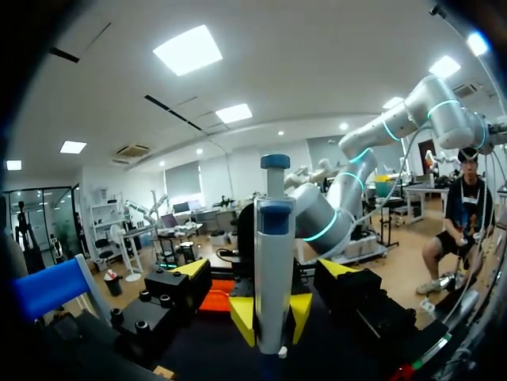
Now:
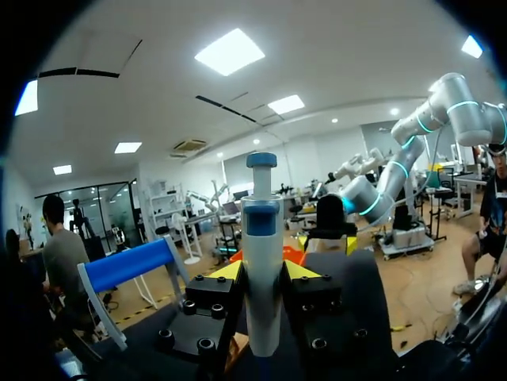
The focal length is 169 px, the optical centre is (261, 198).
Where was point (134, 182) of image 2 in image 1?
[77, 188]
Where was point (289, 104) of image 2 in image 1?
[237, 113]
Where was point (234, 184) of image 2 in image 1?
[173, 196]
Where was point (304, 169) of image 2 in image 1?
[246, 181]
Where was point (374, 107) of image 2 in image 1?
[323, 121]
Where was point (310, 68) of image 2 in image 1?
[265, 77]
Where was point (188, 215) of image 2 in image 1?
[128, 227]
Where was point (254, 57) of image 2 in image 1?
[212, 58]
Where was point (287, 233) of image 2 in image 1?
[229, 247]
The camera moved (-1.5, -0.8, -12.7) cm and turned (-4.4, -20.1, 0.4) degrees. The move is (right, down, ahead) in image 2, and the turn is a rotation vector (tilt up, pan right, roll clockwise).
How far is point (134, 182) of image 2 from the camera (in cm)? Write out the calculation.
Same point in image 1: (77, 188)
Lens distortion: too large to triangulate
Depth by eye ≈ 439.6 cm
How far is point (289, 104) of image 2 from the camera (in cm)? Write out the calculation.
Same point in image 1: (237, 113)
Lens distortion: too large to triangulate
Depth by eye ≈ 281.6 cm
